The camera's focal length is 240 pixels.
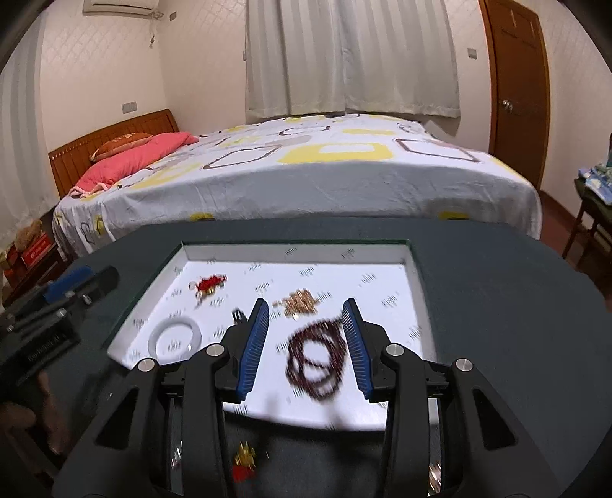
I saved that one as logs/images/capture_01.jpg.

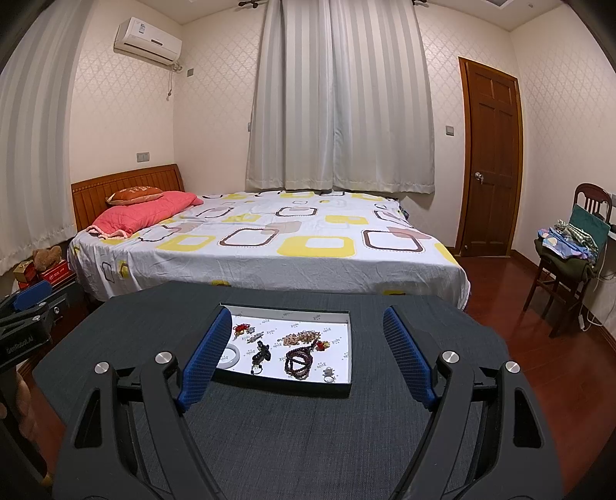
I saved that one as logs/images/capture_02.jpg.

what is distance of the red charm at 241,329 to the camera 50.8 cm
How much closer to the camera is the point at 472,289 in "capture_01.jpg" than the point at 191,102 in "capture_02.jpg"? 165.4 cm
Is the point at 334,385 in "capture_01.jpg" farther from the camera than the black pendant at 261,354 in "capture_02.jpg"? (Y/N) N
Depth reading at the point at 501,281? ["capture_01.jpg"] 23.5 cm
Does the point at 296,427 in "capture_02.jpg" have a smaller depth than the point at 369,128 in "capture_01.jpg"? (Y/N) Y
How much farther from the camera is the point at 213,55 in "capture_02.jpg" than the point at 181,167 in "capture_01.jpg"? 95.6 cm
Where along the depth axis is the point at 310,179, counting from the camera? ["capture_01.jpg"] 45.6 cm
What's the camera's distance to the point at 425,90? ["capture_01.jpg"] 126.9 cm
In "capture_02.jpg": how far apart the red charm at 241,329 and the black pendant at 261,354 9.3 cm
